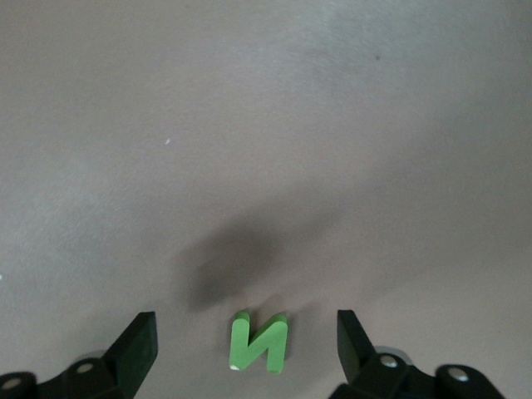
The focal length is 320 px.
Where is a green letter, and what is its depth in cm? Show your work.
Location: (270, 337)
Edge pixels: (231, 339), (285, 344)
Span in pixels = sqrt((285 - 231)**2 + (344 - 339)**2) = 54 px
Real span ~ 3.0 cm
Depth = focal length * real span / span in pixels = 320 * 3.0 / 54 = 17.8 cm
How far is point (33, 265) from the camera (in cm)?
16.7
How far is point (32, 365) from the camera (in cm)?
17.8
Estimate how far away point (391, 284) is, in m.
0.178
